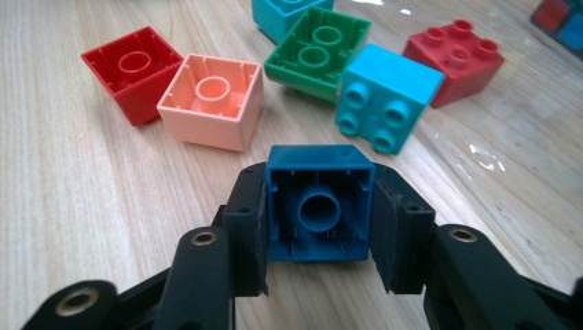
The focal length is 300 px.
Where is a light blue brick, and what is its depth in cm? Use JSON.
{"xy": [388, 96], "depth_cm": 10.7}
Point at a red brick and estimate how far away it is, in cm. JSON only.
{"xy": [131, 81], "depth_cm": 12.4}
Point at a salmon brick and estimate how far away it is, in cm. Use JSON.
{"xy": [212, 102], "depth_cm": 11.3}
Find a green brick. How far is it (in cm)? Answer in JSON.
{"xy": [316, 52], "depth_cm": 12.9}
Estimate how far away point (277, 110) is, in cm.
14.0
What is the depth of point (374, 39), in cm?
16.8
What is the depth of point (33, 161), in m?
0.12
